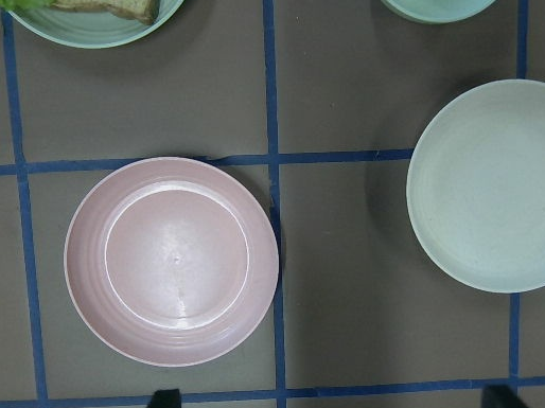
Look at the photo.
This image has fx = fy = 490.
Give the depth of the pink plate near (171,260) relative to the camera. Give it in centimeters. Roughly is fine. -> 49 cm
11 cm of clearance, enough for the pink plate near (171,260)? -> no
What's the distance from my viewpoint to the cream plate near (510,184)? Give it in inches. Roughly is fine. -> 19 in
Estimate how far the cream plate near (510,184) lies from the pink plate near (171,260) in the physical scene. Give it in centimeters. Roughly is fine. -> 34 cm
